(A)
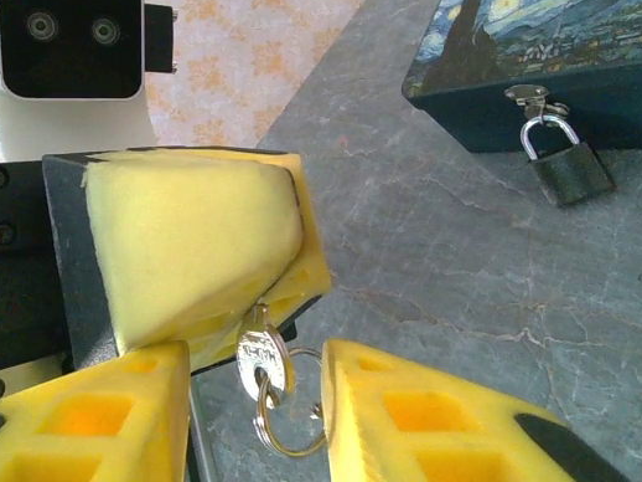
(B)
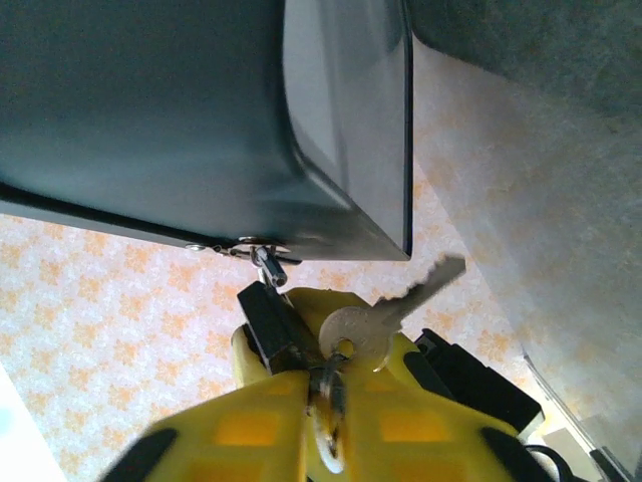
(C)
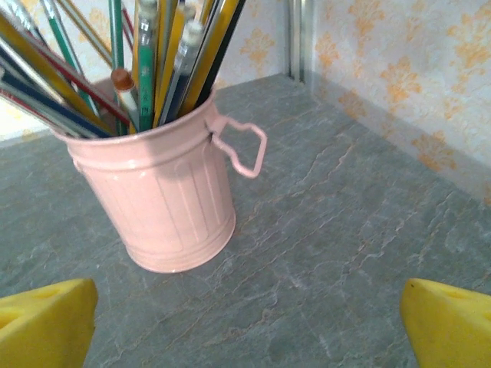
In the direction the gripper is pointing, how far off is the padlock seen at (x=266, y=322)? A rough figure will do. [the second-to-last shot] Depth-wise, along the approach, the padlock seen at (x=266, y=322) lies in front of the fingers by 2cm.
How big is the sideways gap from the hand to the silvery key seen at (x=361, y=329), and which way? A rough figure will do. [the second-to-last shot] The left/right gap between the gripper fingers and the silvery key seen at (x=361, y=329) measures 1cm right.
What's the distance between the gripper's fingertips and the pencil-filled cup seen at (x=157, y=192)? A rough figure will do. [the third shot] The separation between the fingertips and the pencil-filled cup seen at (x=157, y=192) measures 9cm.
